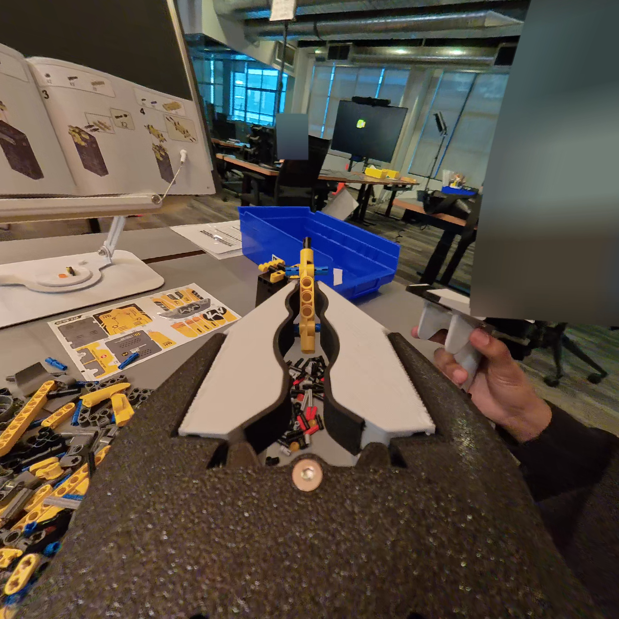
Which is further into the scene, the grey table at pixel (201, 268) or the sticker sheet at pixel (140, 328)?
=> grey table
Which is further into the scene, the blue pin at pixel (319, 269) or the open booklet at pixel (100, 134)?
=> open booklet
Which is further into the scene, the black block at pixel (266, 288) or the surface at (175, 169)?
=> surface at (175, 169)
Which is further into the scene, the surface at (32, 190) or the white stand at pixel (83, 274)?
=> white stand at pixel (83, 274)
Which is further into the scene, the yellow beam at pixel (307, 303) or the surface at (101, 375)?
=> surface at (101, 375)
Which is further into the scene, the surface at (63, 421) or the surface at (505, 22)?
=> surface at (505, 22)
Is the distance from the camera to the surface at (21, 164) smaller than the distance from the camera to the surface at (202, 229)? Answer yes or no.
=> yes
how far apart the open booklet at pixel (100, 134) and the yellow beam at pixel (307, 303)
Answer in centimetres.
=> 34.6
